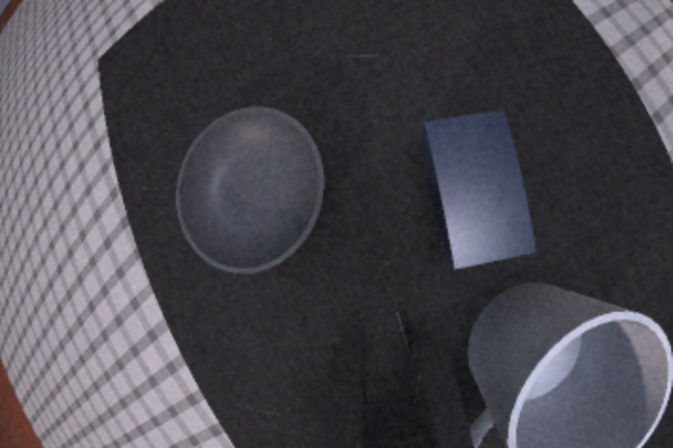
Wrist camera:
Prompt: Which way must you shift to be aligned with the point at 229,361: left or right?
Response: Left

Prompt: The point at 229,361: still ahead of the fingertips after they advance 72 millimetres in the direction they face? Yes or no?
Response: No

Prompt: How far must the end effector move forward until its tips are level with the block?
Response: Roughly 26 millimetres

